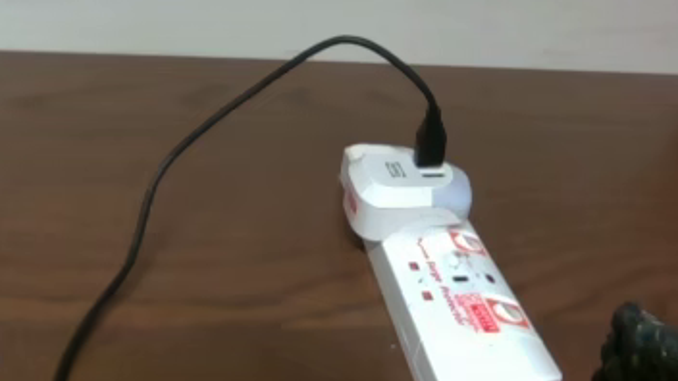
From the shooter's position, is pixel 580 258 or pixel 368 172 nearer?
pixel 368 172

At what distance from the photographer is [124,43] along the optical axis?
22.96 inches

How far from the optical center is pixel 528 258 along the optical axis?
407 millimetres

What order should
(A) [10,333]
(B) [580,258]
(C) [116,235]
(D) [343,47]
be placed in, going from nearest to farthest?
1. (A) [10,333]
2. (C) [116,235]
3. (B) [580,258]
4. (D) [343,47]

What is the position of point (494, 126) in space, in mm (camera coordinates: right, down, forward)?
(133, -57, 557)

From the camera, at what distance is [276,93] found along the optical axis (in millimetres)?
559

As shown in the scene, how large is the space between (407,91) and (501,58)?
142 millimetres

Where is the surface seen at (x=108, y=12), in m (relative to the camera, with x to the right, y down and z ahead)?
(-0.218, -0.169, 0.563)

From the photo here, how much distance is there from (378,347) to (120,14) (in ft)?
1.351

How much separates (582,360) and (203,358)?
193 mm

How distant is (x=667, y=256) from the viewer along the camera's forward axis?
0.428m

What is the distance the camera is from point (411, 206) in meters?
0.354

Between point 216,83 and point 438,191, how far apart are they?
0.920 ft

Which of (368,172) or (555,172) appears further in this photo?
(555,172)

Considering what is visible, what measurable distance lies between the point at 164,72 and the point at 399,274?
1.109ft

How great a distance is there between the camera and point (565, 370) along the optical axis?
332 mm

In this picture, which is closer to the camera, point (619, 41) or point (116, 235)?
point (116, 235)

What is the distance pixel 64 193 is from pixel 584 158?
402 millimetres

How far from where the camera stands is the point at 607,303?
15.05 inches

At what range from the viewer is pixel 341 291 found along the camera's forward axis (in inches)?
14.04

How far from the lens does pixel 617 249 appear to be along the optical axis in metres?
0.428

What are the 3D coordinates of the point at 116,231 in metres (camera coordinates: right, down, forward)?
(-0.136, 0.025, 0.372)

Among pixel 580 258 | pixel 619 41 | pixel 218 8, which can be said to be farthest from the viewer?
pixel 619 41
